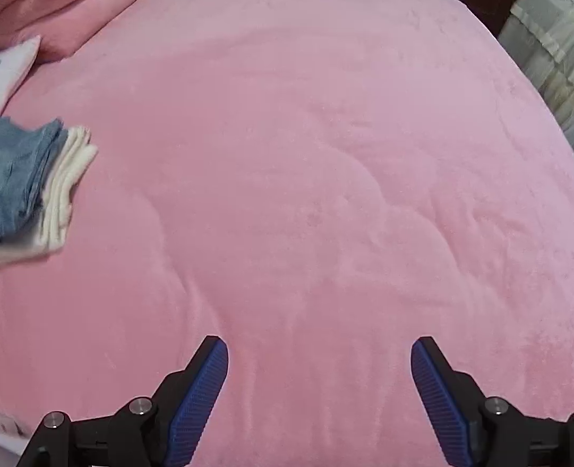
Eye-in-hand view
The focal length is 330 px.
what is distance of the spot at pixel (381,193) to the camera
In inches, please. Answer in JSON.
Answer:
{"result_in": 24.0}
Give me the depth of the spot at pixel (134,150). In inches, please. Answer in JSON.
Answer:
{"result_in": 25.9}
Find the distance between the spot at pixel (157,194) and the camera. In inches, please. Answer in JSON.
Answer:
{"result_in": 23.6}
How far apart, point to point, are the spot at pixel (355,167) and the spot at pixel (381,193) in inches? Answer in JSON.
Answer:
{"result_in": 3.0}
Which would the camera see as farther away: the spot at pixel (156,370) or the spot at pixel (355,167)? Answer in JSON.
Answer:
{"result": "spot at pixel (355,167)"}
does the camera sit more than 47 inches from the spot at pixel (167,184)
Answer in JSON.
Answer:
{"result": false}
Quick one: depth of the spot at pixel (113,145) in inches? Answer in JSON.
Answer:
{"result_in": 26.4}
